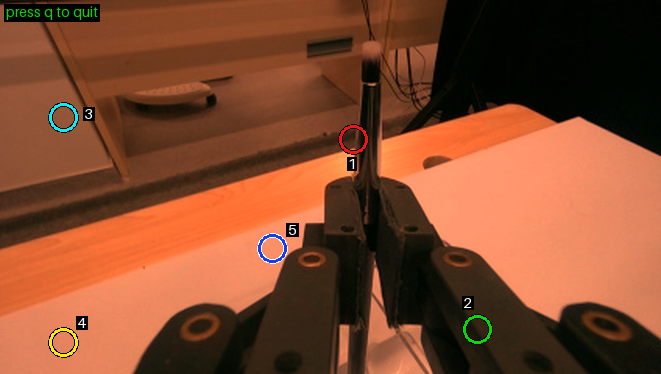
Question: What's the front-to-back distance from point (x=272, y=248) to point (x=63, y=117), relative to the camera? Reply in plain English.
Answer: I'd say 76.7 centimetres.

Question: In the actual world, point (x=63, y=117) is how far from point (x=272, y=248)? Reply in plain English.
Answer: I'd say 113.9 centimetres.

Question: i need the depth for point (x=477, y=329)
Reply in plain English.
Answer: 5.1 centimetres.

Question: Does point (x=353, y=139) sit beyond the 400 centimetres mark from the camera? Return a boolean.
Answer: False

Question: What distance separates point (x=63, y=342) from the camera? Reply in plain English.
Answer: Looks like 23.0 centimetres.

